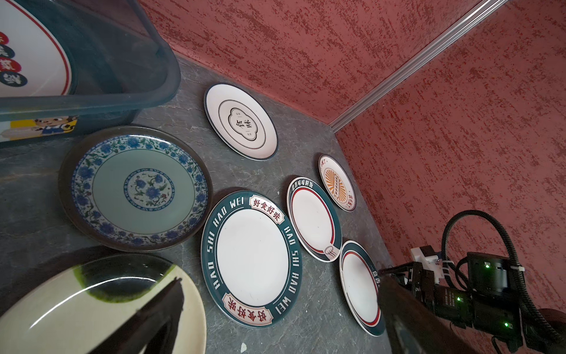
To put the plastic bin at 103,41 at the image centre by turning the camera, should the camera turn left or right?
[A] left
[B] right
A
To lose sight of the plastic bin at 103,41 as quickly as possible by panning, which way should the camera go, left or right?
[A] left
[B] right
B
